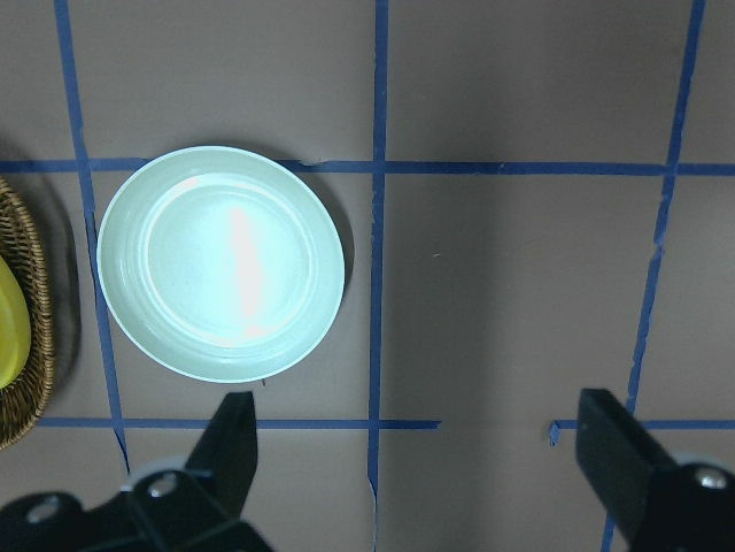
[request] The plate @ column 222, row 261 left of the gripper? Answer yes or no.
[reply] yes
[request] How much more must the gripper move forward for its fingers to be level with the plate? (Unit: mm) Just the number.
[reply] 293
